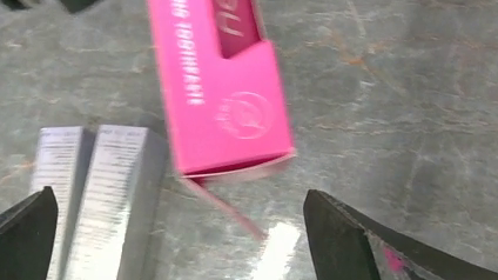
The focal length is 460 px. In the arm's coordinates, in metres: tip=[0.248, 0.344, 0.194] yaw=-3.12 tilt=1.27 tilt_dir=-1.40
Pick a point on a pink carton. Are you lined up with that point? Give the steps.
Pink carton: pixel (226, 106)
Spot straight below the gripper: (303, 259)
Offset right in the picture ≈ 0.025 m (as if seen from straight overhead; perspective puts the point's pixel left of the landing spot)
Offset up in the picture ≈ 0.019 m
Picture right, in the arm's axes = (cos(yaw), sin(yaw)) = (cos(-3.12), sin(-3.12)) = (-1.000, -0.022)
Picture up, in the arm's axes = (-sin(yaw), cos(yaw)) = (0.022, -1.000)
Move = offset right * picture right + offset up * picture up = 0.025 * (-1.000, -0.022) + 0.019 * (0.022, -1.000) = (-0.025, -0.020) m
New position = tip + move = (0.248, 0.344) + (-0.025, -0.020) = (0.223, 0.324) m
Length of the move = sqrt((-0.025)^2 + (-0.020)^2) = 0.032 m
Lined up (within 0.02 m)? 0.032 >= 0.02, so no
